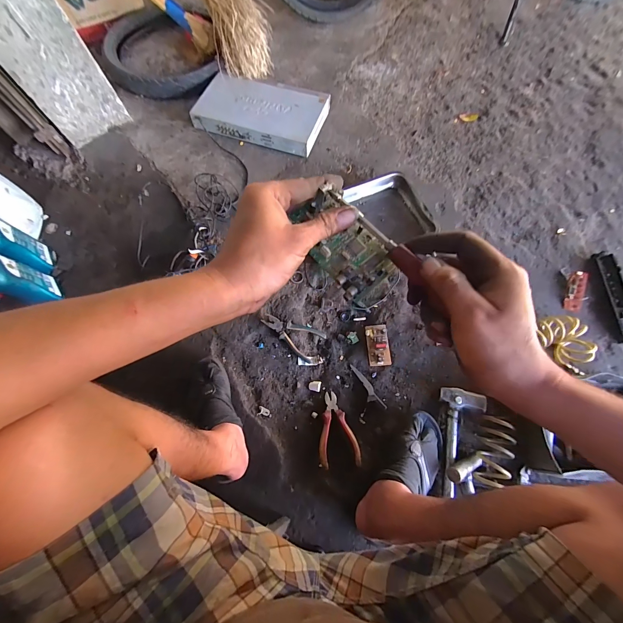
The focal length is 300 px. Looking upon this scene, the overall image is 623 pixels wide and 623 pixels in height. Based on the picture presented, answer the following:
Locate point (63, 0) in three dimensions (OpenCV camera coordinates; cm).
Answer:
(-89.7, -112.8, 108.0)

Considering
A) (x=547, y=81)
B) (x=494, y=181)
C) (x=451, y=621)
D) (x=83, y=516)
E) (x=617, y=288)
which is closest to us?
(x=83, y=516)

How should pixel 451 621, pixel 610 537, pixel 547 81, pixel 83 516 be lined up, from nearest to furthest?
pixel 83 516 < pixel 610 537 < pixel 451 621 < pixel 547 81

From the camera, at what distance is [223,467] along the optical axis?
571mm

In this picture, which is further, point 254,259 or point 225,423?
point 225,423

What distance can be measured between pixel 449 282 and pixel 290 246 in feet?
0.432

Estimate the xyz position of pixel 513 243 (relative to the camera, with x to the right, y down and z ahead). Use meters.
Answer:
(0.617, -0.207, 0.903)

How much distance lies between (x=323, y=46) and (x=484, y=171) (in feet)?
2.740

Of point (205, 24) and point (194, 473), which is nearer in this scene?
point (194, 473)

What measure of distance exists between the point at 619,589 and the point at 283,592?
0.321 m

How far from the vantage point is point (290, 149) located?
3.296 ft

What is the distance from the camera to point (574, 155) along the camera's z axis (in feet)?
3.257

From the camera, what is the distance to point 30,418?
224 mm

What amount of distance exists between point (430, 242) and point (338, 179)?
4.59 inches

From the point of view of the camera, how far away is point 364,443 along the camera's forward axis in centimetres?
72.1

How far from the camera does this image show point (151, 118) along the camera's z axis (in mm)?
1056

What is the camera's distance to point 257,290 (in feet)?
0.822

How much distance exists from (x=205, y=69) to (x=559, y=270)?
53.77 inches

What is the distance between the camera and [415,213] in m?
0.935

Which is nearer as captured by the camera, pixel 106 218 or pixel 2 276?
pixel 2 276

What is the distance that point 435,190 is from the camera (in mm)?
968

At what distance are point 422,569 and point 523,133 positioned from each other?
1310 mm

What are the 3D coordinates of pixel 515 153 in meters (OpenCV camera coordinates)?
(0.696, -0.539, 1.010)
